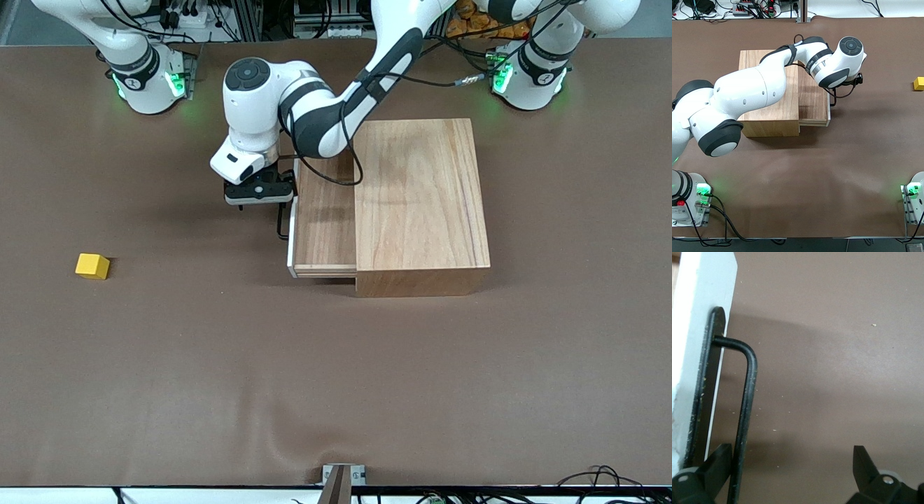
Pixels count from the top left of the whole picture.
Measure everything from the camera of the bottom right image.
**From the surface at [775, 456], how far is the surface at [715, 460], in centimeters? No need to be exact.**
around 18 centimeters

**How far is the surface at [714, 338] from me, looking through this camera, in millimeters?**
around 147 millimeters

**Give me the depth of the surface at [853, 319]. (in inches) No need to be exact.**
around 12 inches

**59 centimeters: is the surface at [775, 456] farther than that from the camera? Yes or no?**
no

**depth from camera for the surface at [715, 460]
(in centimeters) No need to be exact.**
around 13 centimeters

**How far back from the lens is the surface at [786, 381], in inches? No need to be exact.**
around 12 inches

